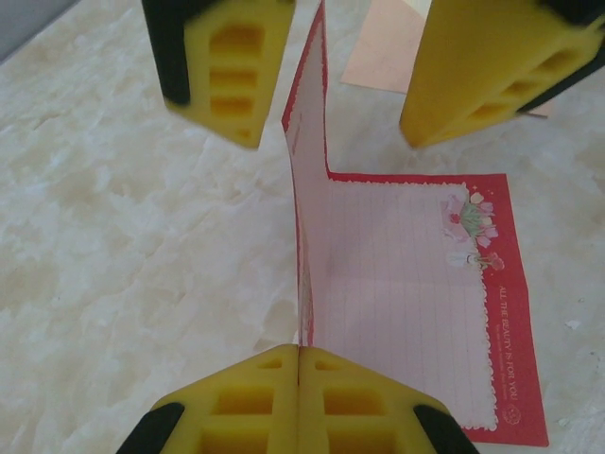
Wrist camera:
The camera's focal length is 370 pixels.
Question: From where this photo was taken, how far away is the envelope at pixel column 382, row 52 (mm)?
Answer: 320

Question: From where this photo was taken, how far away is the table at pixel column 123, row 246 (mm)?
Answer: 290

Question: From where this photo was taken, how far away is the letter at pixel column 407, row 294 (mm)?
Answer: 240

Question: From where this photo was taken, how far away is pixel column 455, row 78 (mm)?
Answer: 113

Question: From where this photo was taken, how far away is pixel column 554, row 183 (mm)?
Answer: 251

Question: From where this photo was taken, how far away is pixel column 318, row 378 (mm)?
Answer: 74

